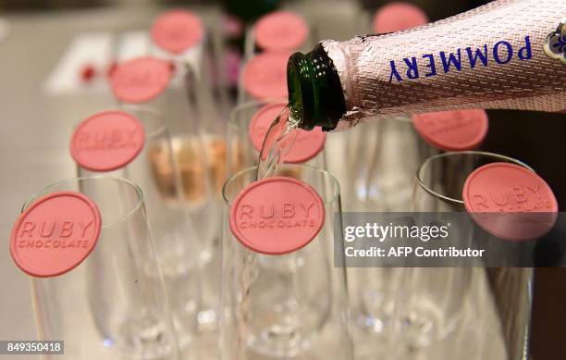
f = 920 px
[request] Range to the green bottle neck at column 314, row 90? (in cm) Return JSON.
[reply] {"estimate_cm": 35.8}
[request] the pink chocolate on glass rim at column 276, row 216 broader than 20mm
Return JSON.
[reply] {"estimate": true}
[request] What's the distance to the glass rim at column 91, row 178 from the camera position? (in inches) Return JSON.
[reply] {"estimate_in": 16.0}
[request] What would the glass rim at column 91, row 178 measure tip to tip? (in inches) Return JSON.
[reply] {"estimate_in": 1.9}
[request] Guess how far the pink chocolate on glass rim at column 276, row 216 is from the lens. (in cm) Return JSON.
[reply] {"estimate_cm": 35.4}
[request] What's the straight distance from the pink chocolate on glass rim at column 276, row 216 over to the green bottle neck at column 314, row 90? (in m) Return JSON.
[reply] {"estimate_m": 0.051}
